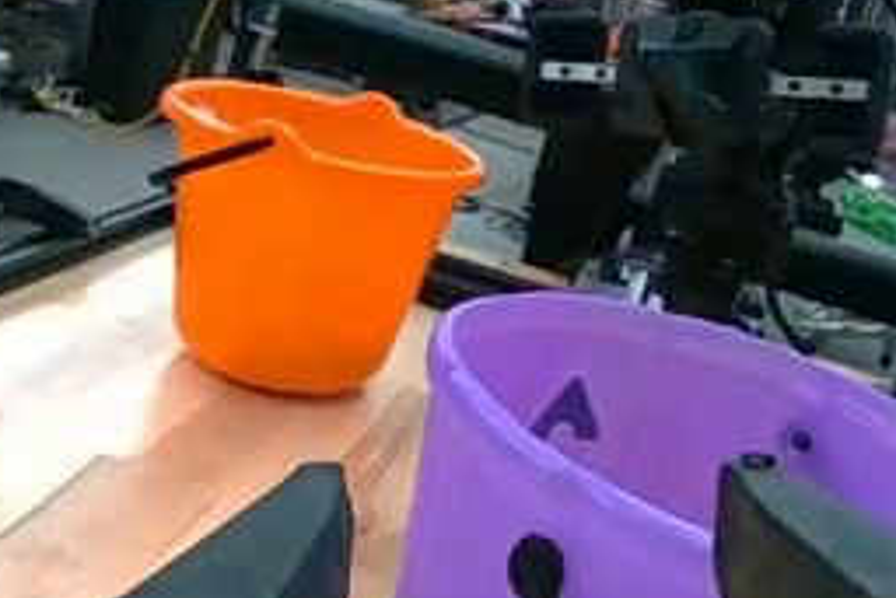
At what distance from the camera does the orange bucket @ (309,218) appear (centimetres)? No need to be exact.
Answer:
52 cm
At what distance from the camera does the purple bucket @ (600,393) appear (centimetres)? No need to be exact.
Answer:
41 cm
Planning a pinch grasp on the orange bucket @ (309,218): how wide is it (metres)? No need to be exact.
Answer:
0.13 m
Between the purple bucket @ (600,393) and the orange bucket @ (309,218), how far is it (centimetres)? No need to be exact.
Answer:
18 cm
